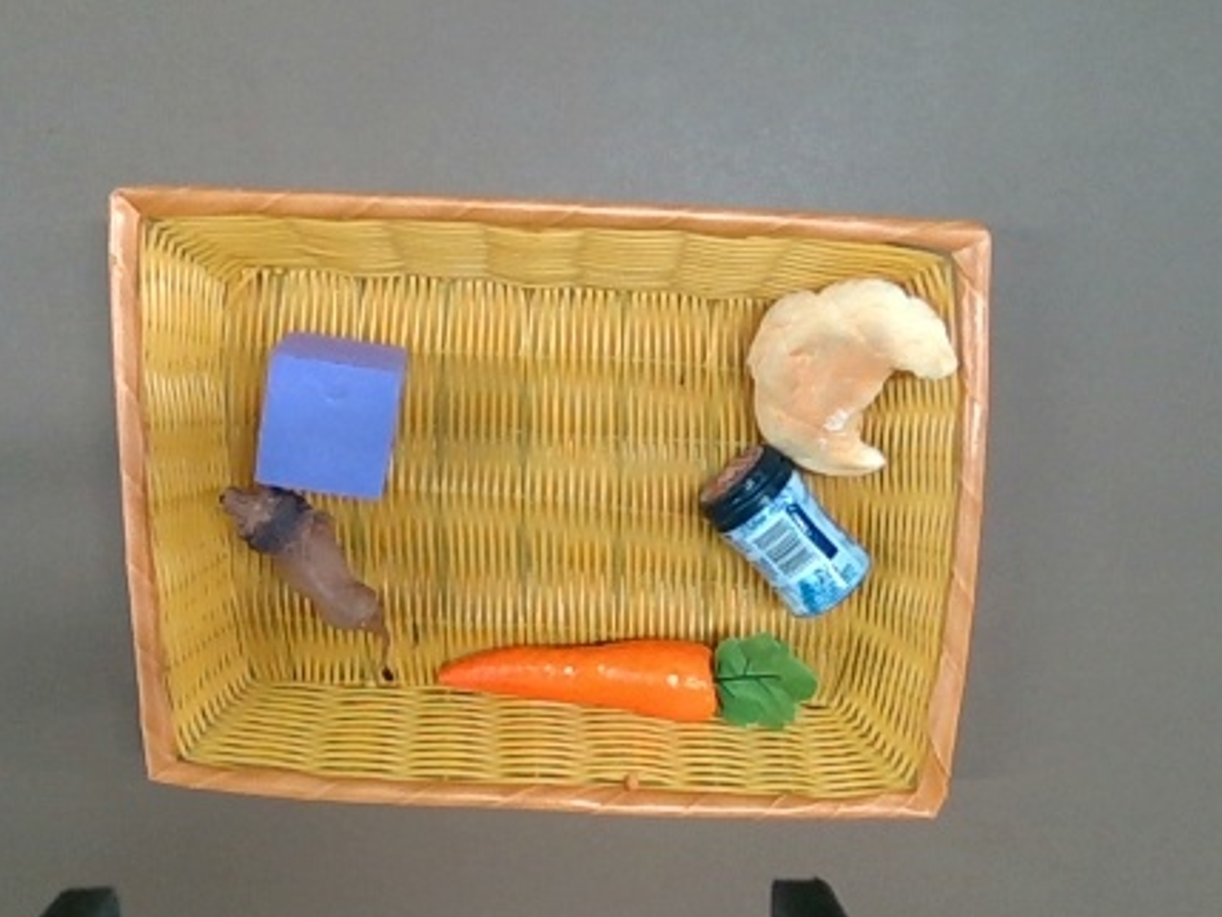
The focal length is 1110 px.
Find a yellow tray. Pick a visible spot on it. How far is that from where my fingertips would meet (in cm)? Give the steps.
Where the fingertips would meet: pixel (452, 898), depth: about 16.4 cm
Yellow tray: pixel (548, 252), depth: about 50.9 cm
Forward = object depth - fingertip depth = 50.9 - 16.4 = 34.5 cm
Right of the fingertips: about 2.2 cm
Down from the fingertips: about -17.3 cm
Distance = sqrt(forward^2 + right^2 + down^2) = sqrt(34.5^2 + 2.2^2 + (-17.3)^2) = 38.7 cm
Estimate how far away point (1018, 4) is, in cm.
53.0
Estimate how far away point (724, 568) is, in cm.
57.2
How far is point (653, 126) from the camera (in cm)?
54.2
